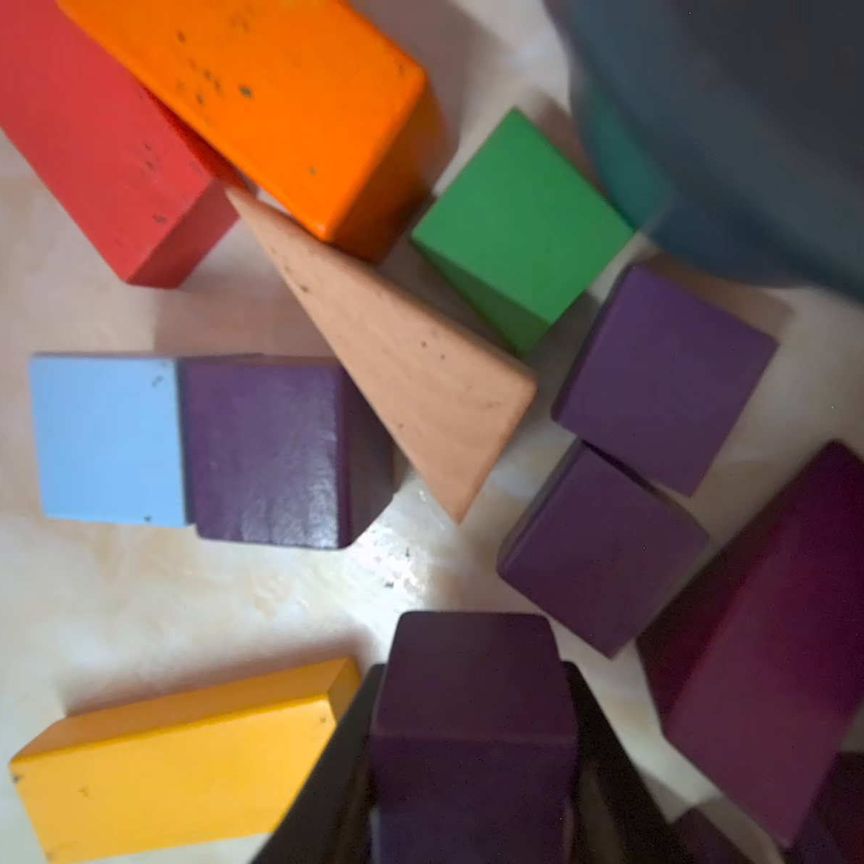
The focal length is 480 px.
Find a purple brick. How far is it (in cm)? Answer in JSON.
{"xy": [672, 364], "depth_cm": 8.6}
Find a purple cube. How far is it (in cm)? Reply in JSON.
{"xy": [604, 544], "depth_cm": 9.3}
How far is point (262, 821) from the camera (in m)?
0.11
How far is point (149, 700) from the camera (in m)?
0.12
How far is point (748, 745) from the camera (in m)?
0.09
